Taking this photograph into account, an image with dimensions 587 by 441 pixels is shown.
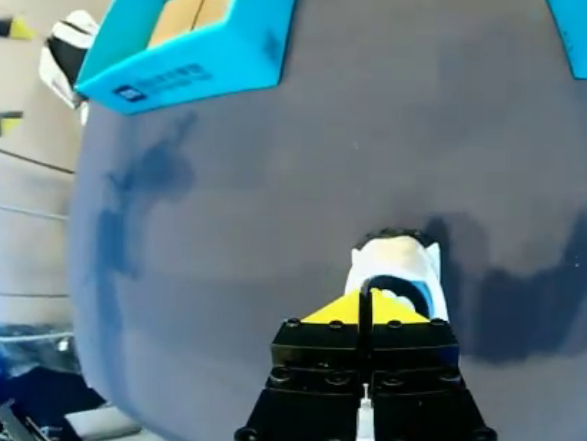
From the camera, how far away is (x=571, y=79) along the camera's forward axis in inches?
8.93

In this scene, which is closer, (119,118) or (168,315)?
(168,315)

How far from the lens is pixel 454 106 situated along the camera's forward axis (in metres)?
0.294

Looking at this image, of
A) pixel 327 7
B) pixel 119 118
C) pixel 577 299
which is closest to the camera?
pixel 577 299

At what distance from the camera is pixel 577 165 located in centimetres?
22.9

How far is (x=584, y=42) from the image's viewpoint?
178mm

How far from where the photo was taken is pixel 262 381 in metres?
0.373

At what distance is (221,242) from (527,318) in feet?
1.290

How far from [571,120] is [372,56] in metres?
0.275

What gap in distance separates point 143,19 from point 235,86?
0.371 meters

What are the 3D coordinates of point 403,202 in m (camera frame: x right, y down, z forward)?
(0.119, -0.019, 0.315)

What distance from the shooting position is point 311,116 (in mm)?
364

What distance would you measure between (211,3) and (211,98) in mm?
230

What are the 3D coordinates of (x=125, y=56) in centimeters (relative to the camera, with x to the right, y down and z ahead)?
(-37.3, -30.9, 48.8)

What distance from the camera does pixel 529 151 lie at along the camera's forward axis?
257 mm

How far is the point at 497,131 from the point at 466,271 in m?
0.166

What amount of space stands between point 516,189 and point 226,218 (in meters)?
0.361

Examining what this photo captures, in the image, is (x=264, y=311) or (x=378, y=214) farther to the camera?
(x=264, y=311)

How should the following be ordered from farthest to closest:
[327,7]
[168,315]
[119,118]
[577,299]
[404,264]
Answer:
[119,118], [168,315], [327,7], [577,299], [404,264]

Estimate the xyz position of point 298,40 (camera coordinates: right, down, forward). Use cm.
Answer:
(-0.4, -25.6, 38.2)

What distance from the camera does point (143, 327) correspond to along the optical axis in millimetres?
471

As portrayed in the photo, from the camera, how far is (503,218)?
269mm

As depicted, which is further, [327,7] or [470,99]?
[327,7]
